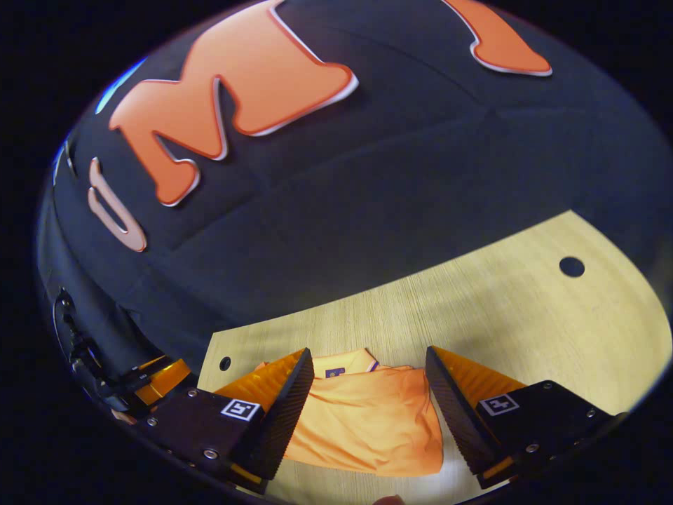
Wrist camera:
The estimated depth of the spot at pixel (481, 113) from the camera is 198 mm.
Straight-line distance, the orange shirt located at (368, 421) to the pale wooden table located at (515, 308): 292 mm.
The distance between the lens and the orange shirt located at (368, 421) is 225 mm.
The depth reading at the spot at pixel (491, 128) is 210 mm.
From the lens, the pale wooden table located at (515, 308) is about 254 mm away.
